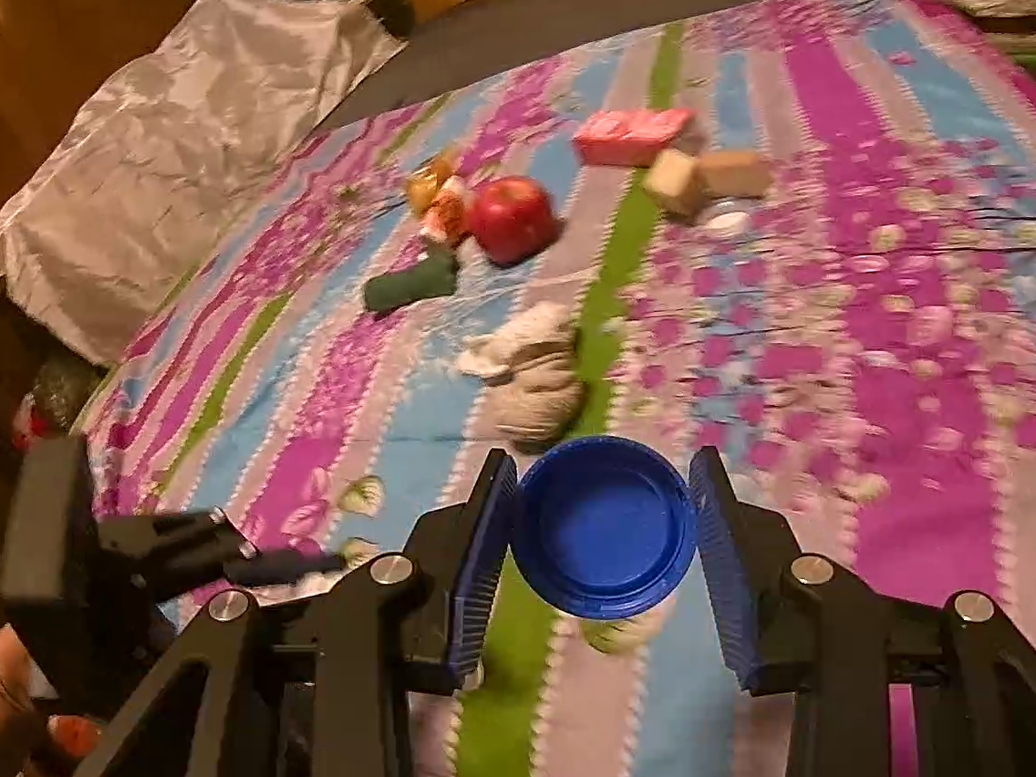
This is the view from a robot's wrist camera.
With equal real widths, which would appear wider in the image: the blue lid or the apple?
The blue lid

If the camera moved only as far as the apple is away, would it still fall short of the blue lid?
No

